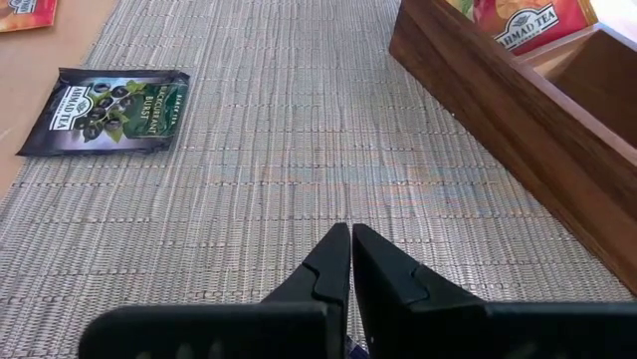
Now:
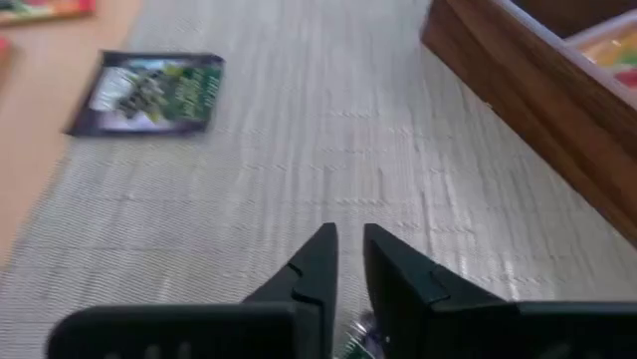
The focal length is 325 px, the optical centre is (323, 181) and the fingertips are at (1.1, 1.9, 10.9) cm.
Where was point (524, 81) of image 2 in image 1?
[483, 93]
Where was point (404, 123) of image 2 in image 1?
[369, 136]
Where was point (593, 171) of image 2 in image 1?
[546, 177]
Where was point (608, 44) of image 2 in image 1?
[557, 60]
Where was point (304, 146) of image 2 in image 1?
[270, 162]
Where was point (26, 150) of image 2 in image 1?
out of view
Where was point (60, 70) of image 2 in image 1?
[13, 89]
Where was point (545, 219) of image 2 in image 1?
[504, 227]
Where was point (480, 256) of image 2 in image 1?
[443, 266]
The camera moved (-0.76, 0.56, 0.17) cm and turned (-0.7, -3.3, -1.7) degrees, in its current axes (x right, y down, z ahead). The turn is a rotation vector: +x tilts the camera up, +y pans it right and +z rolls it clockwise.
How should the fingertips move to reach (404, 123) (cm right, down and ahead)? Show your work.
In image 1: (369, 136)
Lens distortion: small
With the camera's turn undone = (369, 136) rotated by (0.7, 3.3, 1.7) degrees = (390, 133)
Shift in x = 390 - 404 = -14 px
Pixels from centre = 390 - 323 = 67 px
Depth = (focal length · move right - pixels from centre · move ahead) / shift = (325 · (-0.76) - 67 · 0.17) / (-14) = (-247 - 11.39) / (-14) = -258.39 / (-14) = 18.5 cm
Right of the camera = (x - centre x) · depth / focal length = (404 - 323) · 18.5 / 325 = 4.6 cm
Down from the camera = (y - centre y) · depth / focal length = (123 - 181) · 18.5 / 325 = -3.3 cm
From the fingertips = (right, down, depth) - fingertips = (4.6, -3.3, 18.5) - (1.1, 1.9, 10.9) = (3.5, -5.2, 7.6) cm
Between the fingers? no
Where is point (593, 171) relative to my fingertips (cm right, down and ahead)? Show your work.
In image 1: (546, 177)
Lens distortion: small
With the camera's turn undone = (546, 177) rotated by (0.7, 3.3, 1.7) degrees = (575, 180)
Shift in x = 575 - 593 = -18 px
Pixels from centre = 575 - 323 = 252 px
Depth = (focal length · move right - pixels from centre · move ahead) / shift = (325 · (-0.76) - 252 · 0.17) / (-18) = (-247 - 42.84) / (-18) = -289.84 / (-18) = 16.1 cm
Right of the camera ≈ 13.6 cm
Down from the camera ≈ -0.5 cm
From the fingertips = (right, down, depth) - fingertips = (13.6, -0.5, 16.1) - (1.1, 1.9, 10.9) = (12.5, -2.4, 5.2) cm
Between the fingers? no
